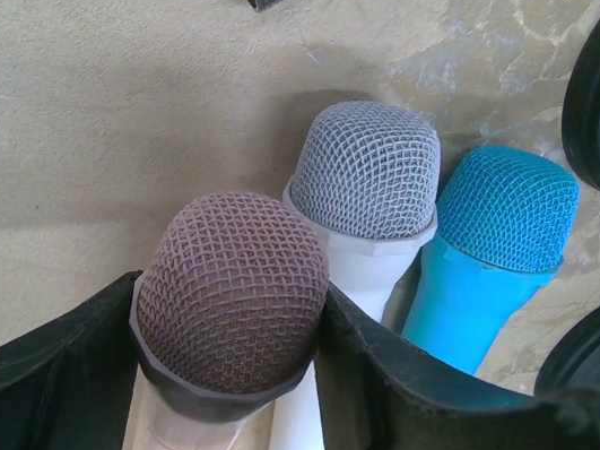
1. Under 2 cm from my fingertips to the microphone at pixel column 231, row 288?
no
